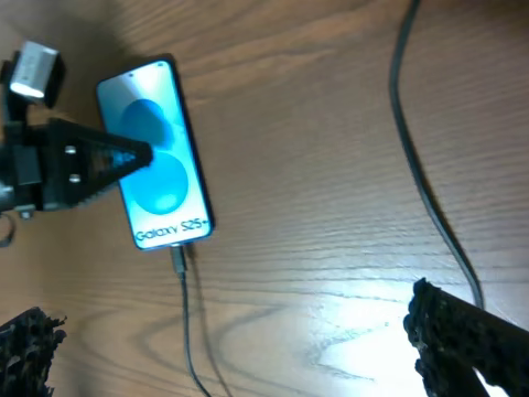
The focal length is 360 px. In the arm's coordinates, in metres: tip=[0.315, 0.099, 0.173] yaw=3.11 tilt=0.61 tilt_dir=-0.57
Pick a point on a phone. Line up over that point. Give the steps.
Phone: at (139, 95)
Where the gripper would land: (352, 217)
Error right in the image ≈ -0.182 m
Error up in the image ≈ 0.095 m
Image right, in the arm's axes = (cos(yaw), sin(yaw)) = (cos(3.11), sin(3.11)) = (-1.000, 0.032)
Image up, in the arm's axes = (-sin(yaw), cos(yaw)) = (-0.032, -1.000)
Move = error right × image right + error up × image up = -0.182 × (-1.000, 0.032) + 0.095 × (-0.032, -1.000) = (0.179, -0.101) m
New position = tip + move = (0.315, 0.099) + (0.179, -0.101) = (0.494, -0.002) m
Length of the move = √(0.179² + (-0.101)²) = 0.206 m
Lined up already (within 0.02 m)? 0.206 ≥ 0.02, so no
